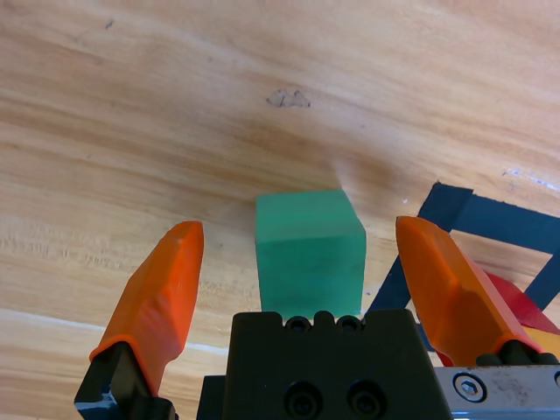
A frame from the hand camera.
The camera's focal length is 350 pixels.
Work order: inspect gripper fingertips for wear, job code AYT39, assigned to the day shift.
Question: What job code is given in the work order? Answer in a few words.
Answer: Job code AYT39

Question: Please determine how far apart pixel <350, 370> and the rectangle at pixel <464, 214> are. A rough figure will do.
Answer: Around 0.13 m

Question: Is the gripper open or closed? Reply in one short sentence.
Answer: The gripper is open.

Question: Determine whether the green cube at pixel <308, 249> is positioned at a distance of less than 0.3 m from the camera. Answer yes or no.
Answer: Yes

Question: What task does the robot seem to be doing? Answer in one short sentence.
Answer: It seems to be lining up to pick up a block from the table.

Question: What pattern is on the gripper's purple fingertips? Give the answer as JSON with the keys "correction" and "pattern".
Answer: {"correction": "The fingertips are orange, not purple.", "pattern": "none, they look plain"}

